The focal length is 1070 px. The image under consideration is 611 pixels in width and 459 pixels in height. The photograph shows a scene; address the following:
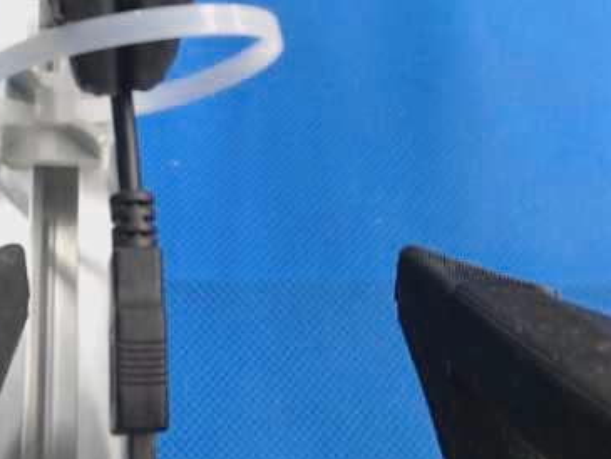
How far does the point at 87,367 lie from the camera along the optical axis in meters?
0.177

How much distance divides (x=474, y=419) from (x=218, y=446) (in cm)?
8.3

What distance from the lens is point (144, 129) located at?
0.233 meters

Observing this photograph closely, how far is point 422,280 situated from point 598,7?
163 millimetres

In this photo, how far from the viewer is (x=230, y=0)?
257 mm

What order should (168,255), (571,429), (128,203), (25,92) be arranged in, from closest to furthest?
(571,429) → (128,203) → (25,92) → (168,255)

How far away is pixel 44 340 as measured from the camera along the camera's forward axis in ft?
0.596

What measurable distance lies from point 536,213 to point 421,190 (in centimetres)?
2.6

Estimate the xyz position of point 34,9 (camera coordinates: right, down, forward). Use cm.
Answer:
(-5.4, -4.4, 20.9)

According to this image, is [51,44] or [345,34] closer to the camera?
[51,44]

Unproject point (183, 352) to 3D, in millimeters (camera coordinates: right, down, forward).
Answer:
(-24, 24, 209)

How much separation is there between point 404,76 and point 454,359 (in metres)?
0.136

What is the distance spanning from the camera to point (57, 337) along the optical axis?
18.3 centimetres

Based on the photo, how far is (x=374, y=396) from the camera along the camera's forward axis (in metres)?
0.213

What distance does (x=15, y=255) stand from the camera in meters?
0.148

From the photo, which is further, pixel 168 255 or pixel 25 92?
pixel 168 255

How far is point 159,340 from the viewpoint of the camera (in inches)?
5.92

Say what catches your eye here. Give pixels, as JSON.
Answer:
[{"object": "wire", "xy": [136, 340]}]
